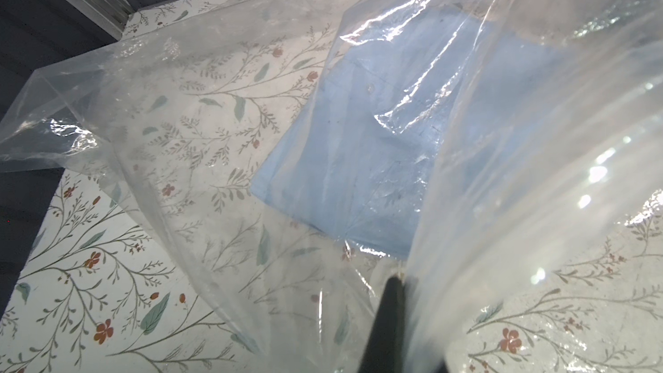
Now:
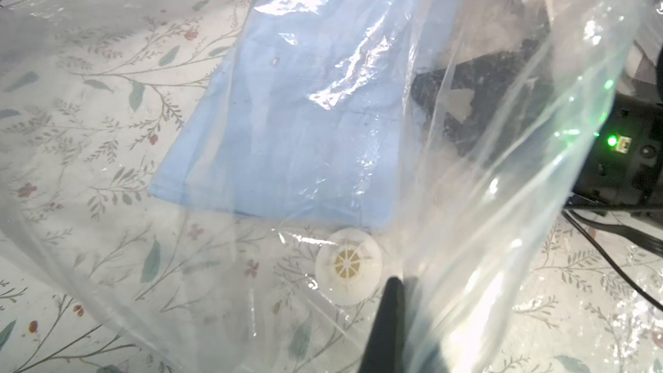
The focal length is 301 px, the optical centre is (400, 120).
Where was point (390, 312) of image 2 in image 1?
on the gripper
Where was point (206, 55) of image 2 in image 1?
[291, 68]
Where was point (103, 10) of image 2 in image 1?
[208, 40]
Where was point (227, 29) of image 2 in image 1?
[306, 44]
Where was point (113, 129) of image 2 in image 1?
[224, 137]
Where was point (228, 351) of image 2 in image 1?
[333, 326]
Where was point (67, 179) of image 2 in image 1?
[195, 179]
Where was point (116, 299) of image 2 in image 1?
[239, 278]
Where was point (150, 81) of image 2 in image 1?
[249, 95]
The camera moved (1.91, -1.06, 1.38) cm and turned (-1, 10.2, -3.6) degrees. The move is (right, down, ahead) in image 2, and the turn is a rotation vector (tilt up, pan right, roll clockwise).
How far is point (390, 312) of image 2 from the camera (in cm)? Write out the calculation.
Same point in image 1: it moves with the camera, so can't triangulate
Depth ≈ 7.7 cm
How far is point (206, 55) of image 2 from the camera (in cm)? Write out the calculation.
Same point in image 1: (291, 68)
Lens distortion: small
Without the rotation = (291, 68) rotated by (1, -10.2, 3.6) degrees = (229, 49)
Parallax in x = 229 - 206 = 23 px
Pixels from centre = 229 - 400 = -171 px
Depth = (focal length * move right - pixels from centre * move ahead) / parallax = (301 * 1.91 - (-171) * 1.38) / 23 = (574.91 - (-235.98)) / 23 = 810.89 / 23 = 35.3 cm
